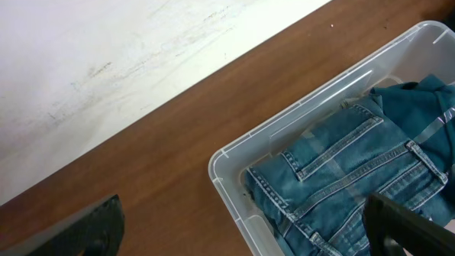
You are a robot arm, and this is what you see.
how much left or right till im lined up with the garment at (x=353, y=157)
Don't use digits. One hundred fifty-one millimetres right
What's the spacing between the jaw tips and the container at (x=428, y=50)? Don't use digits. Four hundred twenty millimetres
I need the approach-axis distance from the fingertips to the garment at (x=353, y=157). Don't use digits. Two hundred twelve millimetres
